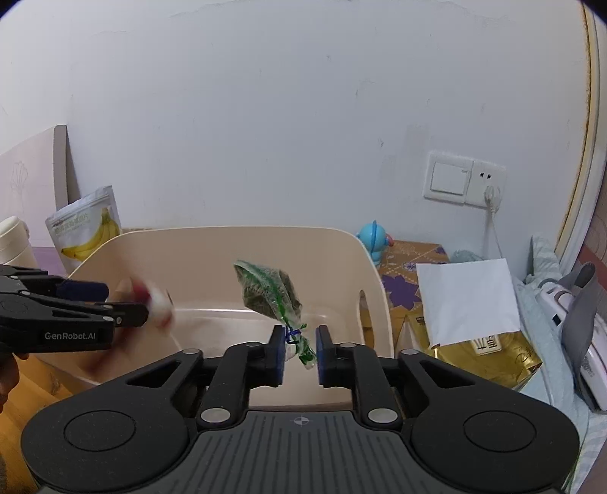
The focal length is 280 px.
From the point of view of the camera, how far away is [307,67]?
1.210 ft

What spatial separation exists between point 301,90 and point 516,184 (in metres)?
0.440

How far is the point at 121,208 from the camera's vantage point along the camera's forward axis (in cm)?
54.1

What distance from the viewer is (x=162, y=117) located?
1.402 ft

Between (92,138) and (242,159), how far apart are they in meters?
0.366

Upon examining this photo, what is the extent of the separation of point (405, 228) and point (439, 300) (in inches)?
11.54

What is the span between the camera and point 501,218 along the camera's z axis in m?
0.463

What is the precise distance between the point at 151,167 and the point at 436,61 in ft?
1.824

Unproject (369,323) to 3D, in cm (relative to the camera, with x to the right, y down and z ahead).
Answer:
(6.0, 5.0, 24.1)

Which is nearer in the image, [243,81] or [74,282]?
[74,282]

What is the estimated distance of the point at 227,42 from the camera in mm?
348

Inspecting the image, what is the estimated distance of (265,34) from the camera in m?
0.338

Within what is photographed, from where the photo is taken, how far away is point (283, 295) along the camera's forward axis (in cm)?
13.8

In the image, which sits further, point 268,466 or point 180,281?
point 180,281

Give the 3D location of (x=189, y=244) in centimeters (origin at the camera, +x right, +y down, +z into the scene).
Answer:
(-12.6, -2.6, 30.2)

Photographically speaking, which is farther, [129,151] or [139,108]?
[129,151]

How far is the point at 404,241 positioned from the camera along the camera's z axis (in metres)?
0.506
